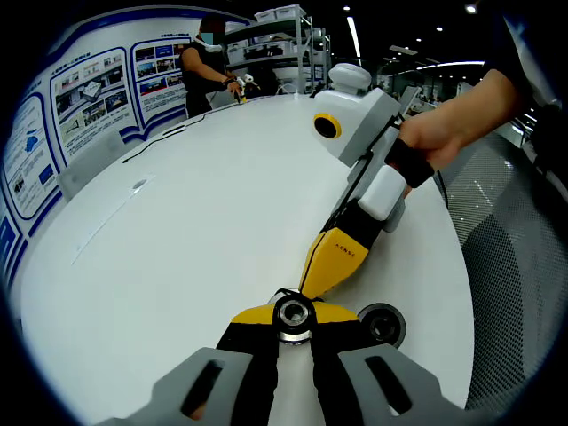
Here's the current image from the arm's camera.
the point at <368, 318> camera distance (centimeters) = 11
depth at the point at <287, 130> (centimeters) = 49
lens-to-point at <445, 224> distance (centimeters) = 19
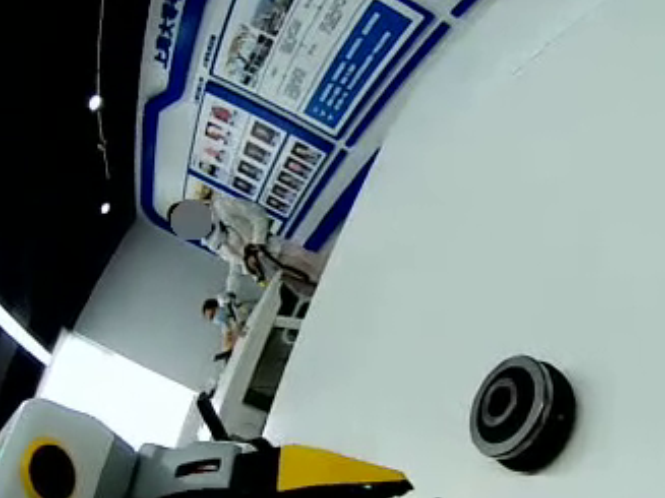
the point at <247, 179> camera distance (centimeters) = 354
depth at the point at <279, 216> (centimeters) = 380
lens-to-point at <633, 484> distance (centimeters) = 9
